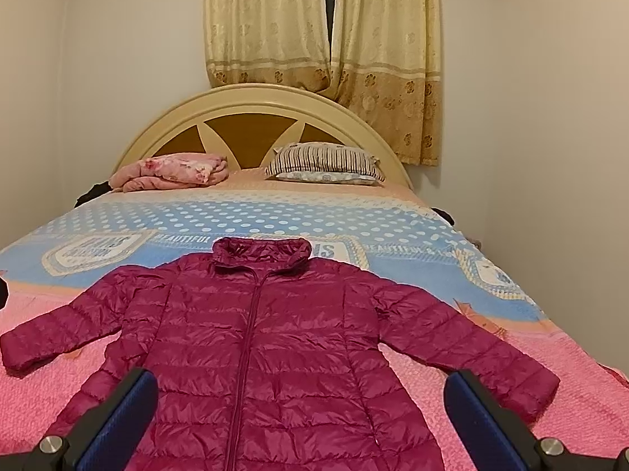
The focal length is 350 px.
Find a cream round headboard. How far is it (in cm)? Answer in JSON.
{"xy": [241, 122], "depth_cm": 190.0}
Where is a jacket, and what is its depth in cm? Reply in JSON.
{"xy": [285, 410], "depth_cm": 36.7}
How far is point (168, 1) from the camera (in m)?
1.61
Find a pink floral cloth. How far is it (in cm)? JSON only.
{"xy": [172, 169], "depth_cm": 151.7}
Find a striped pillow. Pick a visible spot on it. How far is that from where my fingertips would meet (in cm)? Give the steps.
Where the fingertips would meet: at (301, 366), depth ~ 12.9 cm
Striped pillow: at (313, 154), depth ~ 172.8 cm
Ahead = object depth - fingertip depth = 172.8 - 12.9 = 159.9 cm
Right of the fingertips ~ 7.6 cm
Down from the fingertips ~ -64.5 cm
Straight-line distance = sqrt(ahead**2 + right**2 + down**2) = sqrt(159.9**2 + 7.6**2 + (-64.5)**2) = 172.6 cm
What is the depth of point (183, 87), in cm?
186.7
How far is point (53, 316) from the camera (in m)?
0.51
